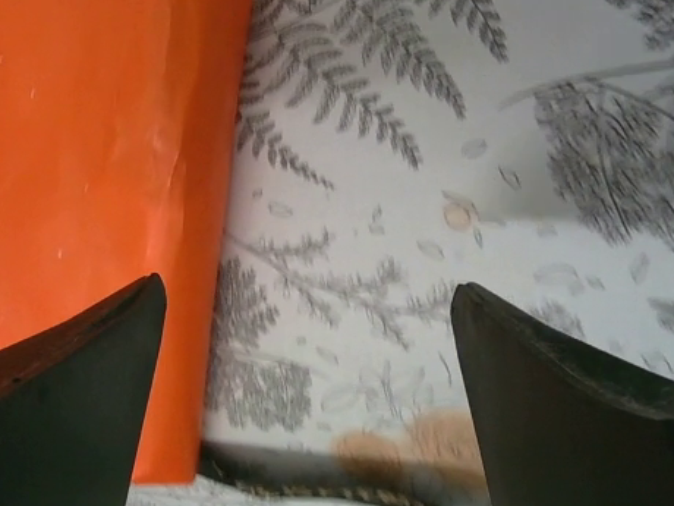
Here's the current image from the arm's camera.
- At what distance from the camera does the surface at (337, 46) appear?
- Approximately 0.158 meters.
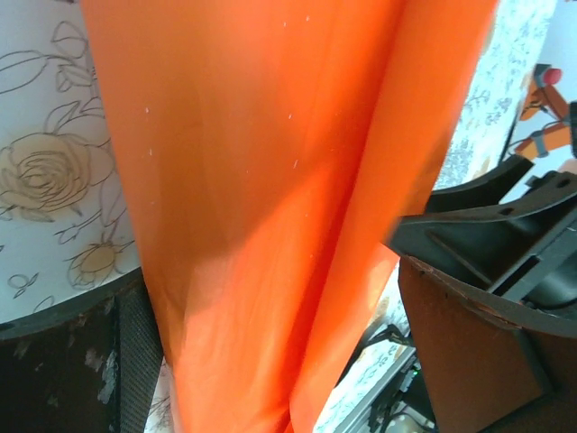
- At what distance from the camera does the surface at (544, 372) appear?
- Approximately 0.063 meters.
